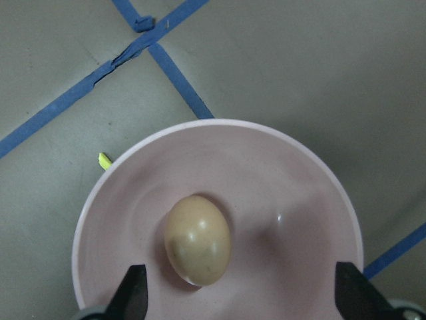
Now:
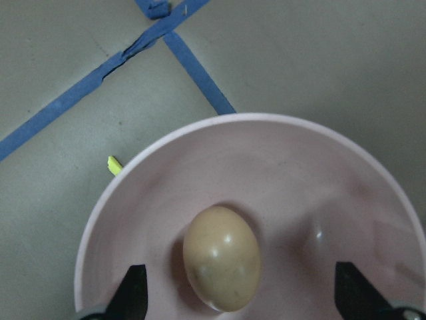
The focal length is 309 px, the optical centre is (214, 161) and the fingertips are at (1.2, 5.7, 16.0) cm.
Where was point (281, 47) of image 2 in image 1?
[251, 58]
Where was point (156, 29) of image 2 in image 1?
[141, 40]
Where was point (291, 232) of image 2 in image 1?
[259, 219]
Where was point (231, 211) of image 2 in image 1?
[205, 199]
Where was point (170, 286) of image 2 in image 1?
[154, 266]
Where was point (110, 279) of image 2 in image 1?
[102, 258]
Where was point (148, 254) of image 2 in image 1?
[134, 237]
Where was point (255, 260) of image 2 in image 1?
[225, 241]
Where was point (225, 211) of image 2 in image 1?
[200, 199]
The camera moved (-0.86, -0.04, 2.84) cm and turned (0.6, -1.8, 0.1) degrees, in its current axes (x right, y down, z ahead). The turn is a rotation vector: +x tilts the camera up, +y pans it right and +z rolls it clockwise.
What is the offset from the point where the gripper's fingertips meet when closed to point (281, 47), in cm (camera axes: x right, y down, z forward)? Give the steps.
Match in image 1: (251, 58)
Lens distortion: small
With the camera's turn undone = (251, 58) rotated by (-0.6, 1.8, -0.1) degrees = (261, 61)
Parallax in x = 261 - 281 = -20 px
Pixels from centre = 261 - 214 = 47 px
Depth = (focal length * move right - pixels from centre * move ahead) / parallax = (309 * (-0.86) - 47 * 2.84) / (-20) = (-265.74 - 133.48) / (-20) = -399.22 / (-20) = 20.0 cm
Right of the camera = (x - centre x) * depth / focal length = (281 - 214) * 20.0 / 309 = 4.3 cm
Down from the camera = (y - centre y) * depth / focal length = (47 - 161) * 20.0 / 309 = -7.4 cm
From the fingertips = (right, down, depth) - fingertips = (4.3, -7.4, 20.0) - (1.2, 5.7, 16.0) = (3.1, -13.1, 4.0) cm
Between the fingers? no
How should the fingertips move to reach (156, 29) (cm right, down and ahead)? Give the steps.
Match in image 1: (141, 40)
Lens distortion: small
With the camera's turn undone = (141, 40) rotated by (-0.6, 1.8, -0.1) degrees = (151, 45)
Parallax in y = 45 - 29 = 16 px
Pixels from centre = 45 - 161 = -116 px
Depth = (focal length * move down - pixels from centre * move ahead) / parallax = (309 * (-0.04) - (-116) * 2.84) / 16 = (-12.36 - (-329.44)) / 16 = 317.08 / 16 = 19.8 cm
Right of the camera = (x - centre x) * depth / focal length = (156 - 214) * 19.8 / 309 = -3.7 cm
Down from the camera = (y - centre y) * depth / focal length = (29 - 161) * 19.8 / 309 = -8.5 cm
From the fingertips = (right, down, depth) - fingertips = (-3.7, -8.5, 19.8) - (1.2, 5.7, 16.0) = (-4.9, -14.2, 3.8) cm
Between the fingers? no
